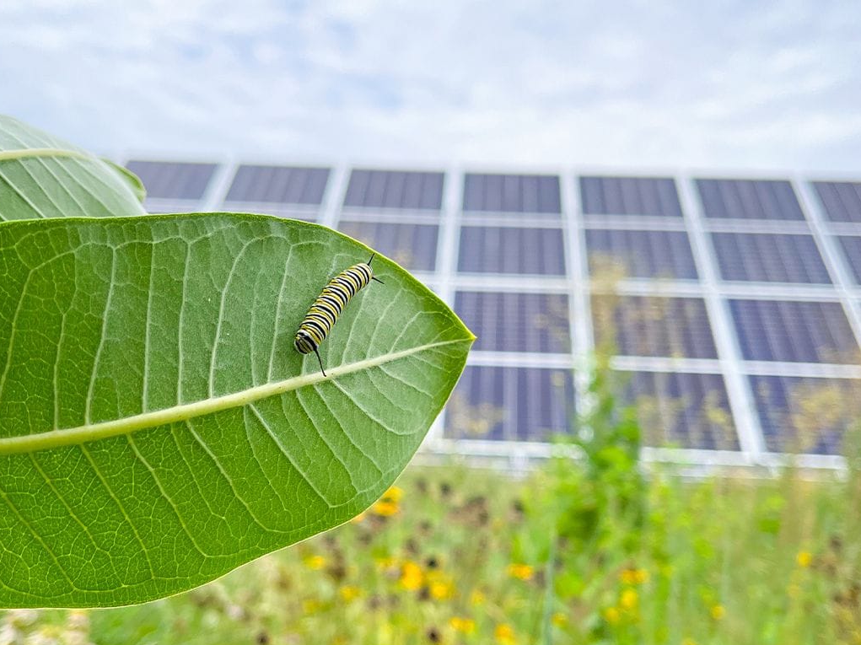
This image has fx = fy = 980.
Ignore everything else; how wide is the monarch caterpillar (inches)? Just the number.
0.2
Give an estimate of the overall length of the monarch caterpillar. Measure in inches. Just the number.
1.0
